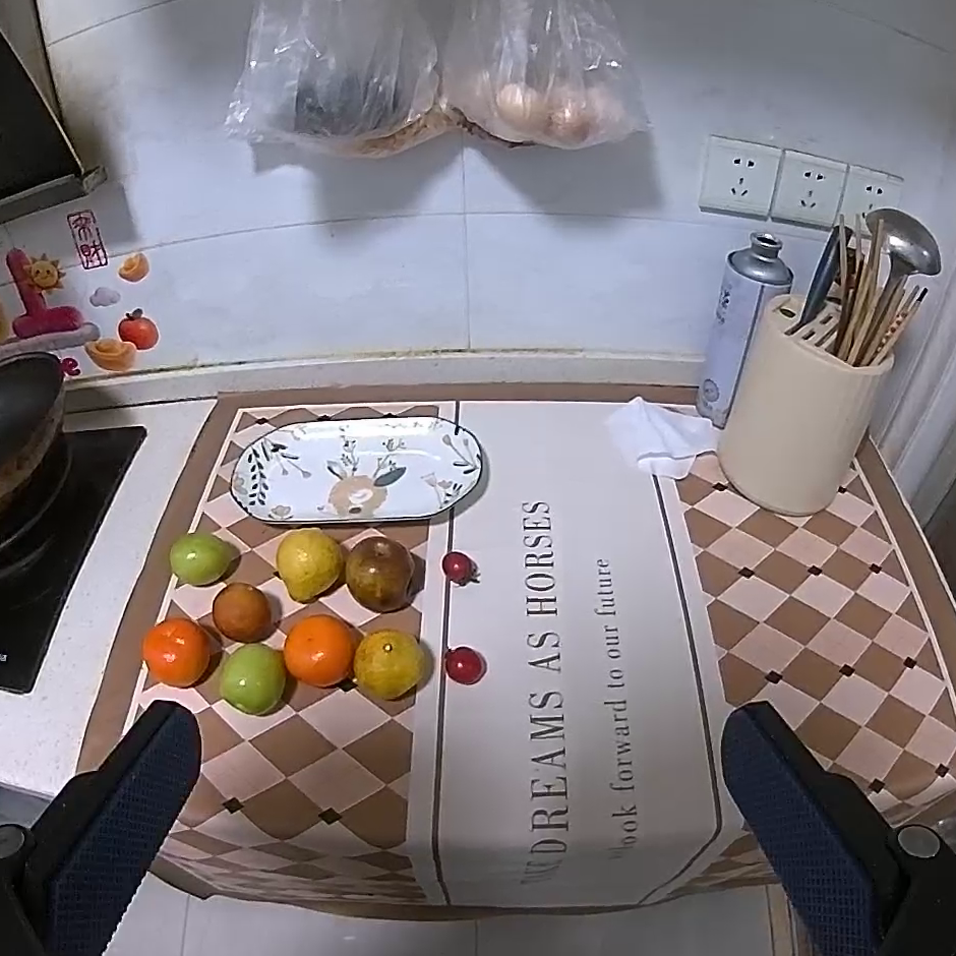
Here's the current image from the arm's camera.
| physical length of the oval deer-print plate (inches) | 10.8 |
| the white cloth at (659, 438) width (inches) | 4.7 |
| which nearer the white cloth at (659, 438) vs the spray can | spray can |
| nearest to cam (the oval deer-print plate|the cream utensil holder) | cream utensil holder |
